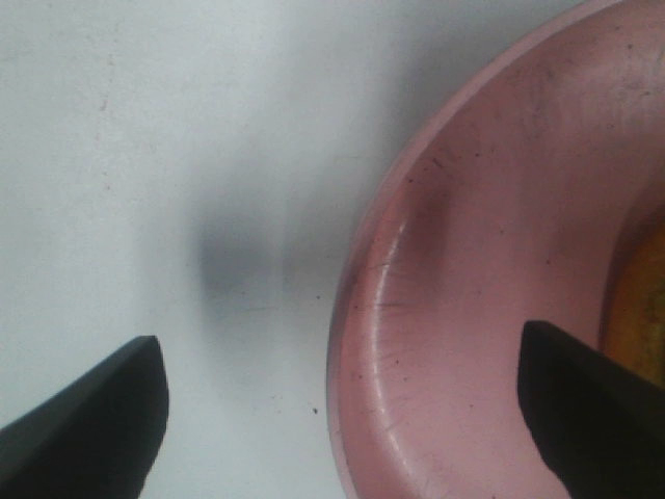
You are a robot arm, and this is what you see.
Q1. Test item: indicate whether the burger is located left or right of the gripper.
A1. Right

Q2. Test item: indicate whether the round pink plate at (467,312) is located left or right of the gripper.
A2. Right

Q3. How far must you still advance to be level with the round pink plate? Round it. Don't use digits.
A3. Four centimetres

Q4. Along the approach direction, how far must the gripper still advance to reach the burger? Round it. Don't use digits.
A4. Three centimetres

